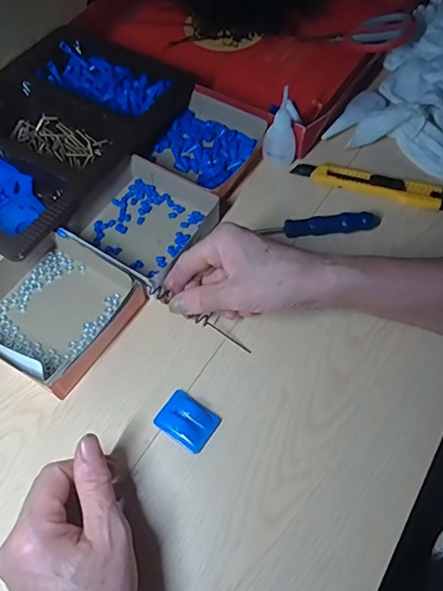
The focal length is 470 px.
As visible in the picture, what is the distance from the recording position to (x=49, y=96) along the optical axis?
544 mm

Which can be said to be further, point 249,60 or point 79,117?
point 249,60

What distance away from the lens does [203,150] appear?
0.523 metres

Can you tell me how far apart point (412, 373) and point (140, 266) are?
26.7cm

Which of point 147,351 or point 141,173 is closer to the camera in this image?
point 147,351

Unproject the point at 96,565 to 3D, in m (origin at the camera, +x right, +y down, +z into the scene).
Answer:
(-0.074, 0.159, 0.277)

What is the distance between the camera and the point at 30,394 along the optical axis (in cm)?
39.9

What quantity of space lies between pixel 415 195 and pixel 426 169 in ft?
0.171

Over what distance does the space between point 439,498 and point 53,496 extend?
1.108 ft

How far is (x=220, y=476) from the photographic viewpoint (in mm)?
369

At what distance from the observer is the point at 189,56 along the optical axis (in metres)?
0.615

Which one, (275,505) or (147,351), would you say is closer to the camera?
(275,505)

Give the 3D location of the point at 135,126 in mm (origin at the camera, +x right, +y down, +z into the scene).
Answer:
(-96, -188, 522)

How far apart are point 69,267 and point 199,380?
0.172 metres

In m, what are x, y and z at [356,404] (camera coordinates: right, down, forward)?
(0.114, 0.092, 0.396)

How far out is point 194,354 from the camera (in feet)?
1.336

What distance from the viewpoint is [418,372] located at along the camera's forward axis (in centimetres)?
40.7

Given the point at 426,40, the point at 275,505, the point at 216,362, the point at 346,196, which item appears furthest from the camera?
the point at 426,40

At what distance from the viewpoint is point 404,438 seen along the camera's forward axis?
383 mm

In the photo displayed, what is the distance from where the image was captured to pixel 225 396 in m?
0.396

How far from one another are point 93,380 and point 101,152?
0.263 meters

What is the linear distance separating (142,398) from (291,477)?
137mm

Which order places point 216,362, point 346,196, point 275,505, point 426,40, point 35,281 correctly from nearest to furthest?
point 275,505 → point 216,362 → point 35,281 → point 346,196 → point 426,40
